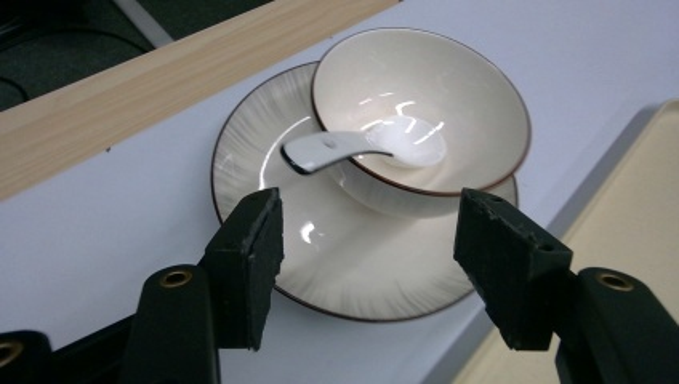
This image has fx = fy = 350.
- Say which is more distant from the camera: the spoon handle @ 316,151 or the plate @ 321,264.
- That's the plate.
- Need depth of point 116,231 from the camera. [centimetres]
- Roughly 20.3 cm.
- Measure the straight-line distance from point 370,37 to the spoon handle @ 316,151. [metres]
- I'd say 0.102 m.
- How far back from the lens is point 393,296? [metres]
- I'd say 0.186 m.
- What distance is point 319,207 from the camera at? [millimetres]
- 217 mm.
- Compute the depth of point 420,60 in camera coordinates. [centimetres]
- 21.4 cm from the camera.
